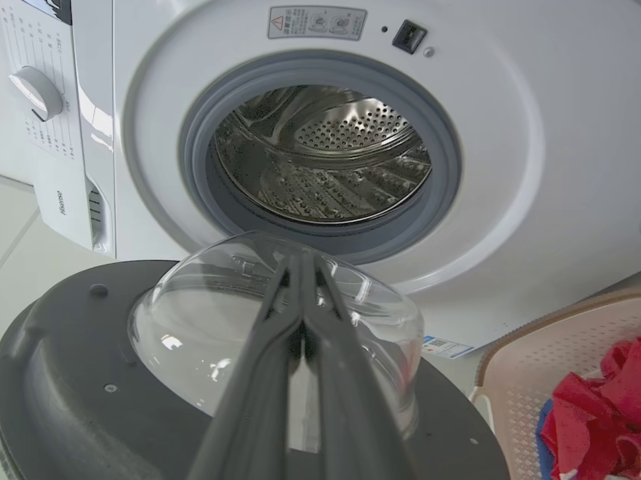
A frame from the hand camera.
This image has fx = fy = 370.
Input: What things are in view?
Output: A white washing machine with its door open, a basket with red fabric in it, and a dark gripper are in view.
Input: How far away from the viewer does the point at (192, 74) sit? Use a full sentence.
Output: The range from the camera to the point at (192, 74) is 35.6 cm.
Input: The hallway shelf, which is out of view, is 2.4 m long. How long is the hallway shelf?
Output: The hallway shelf is 2.4 m long.
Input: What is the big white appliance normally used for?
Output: It is normally used for washing clothes.
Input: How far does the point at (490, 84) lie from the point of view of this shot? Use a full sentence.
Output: From where the picture was taken, the point at (490, 84) is about 34.2 cm away.
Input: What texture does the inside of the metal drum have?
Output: Perforated with small holes
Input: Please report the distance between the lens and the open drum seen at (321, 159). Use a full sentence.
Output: The open drum seen at (321, 159) is at a depth of 85.6 cm.
